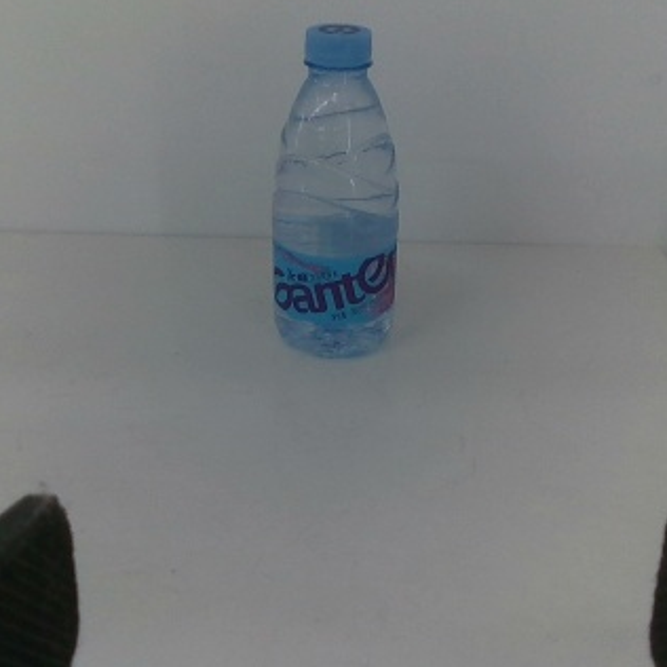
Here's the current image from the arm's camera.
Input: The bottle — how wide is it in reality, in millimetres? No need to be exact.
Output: Roughly 63 millimetres.
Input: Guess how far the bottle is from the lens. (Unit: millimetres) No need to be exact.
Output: Depth: 474 millimetres.
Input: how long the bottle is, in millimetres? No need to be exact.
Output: Approximately 169 millimetres.
